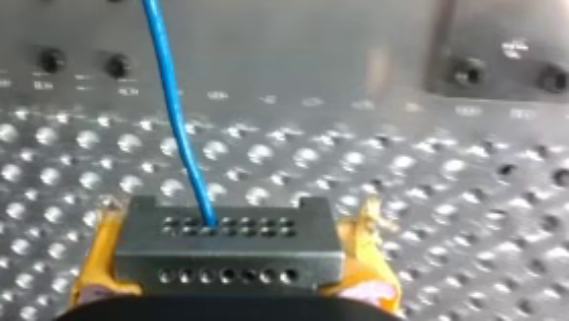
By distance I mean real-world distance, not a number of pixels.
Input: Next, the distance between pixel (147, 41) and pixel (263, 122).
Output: It's about 2.3 inches.
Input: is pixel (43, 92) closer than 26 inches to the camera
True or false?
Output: True
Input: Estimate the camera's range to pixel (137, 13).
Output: Around 9.9 inches.
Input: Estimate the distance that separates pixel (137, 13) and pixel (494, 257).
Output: My estimate is 7.2 inches.
